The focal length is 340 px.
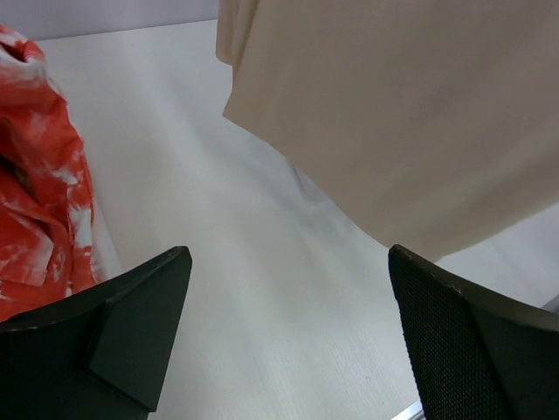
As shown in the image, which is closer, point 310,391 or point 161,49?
point 310,391

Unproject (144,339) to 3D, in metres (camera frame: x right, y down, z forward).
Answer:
(-0.044, 0.040, 0.106)

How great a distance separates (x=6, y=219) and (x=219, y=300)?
0.242m

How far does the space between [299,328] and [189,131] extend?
32.6 centimetres

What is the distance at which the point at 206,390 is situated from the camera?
0.374 m

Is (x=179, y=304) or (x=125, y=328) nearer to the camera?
(x=125, y=328)

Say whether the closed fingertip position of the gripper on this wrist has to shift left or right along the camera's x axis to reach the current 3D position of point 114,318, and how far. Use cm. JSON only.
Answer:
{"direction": "left", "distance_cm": 4.5}

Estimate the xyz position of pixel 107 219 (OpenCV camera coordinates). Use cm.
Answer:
(-22.5, 1.1, 43.3)

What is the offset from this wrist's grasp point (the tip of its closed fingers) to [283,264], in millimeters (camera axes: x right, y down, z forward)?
(-2, 53, 309)

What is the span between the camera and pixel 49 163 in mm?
288

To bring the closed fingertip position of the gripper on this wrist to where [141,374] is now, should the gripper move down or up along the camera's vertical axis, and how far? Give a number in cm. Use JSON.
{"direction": "down", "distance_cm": 3.1}

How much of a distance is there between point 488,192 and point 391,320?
268 millimetres

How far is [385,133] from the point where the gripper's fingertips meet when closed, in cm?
16.7

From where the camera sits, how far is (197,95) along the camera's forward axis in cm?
55.1

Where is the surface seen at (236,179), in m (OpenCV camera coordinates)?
(-0.070, -0.045, 0.499)

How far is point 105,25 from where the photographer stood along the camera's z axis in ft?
1.825

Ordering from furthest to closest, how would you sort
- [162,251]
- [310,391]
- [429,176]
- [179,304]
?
[162,251] > [310,391] > [429,176] > [179,304]

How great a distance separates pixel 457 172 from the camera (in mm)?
248

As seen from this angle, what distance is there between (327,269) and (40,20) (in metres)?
0.563

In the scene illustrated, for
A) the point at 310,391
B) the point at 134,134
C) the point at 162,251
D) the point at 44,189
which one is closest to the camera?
the point at 44,189

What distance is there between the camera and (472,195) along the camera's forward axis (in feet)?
0.822

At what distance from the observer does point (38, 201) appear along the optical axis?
0.325 m

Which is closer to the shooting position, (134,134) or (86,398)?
(86,398)

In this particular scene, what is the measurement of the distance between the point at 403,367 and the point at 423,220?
244mm

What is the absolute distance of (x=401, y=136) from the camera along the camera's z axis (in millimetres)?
264

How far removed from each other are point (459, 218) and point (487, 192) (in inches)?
1.25

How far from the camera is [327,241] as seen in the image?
48.8 cm
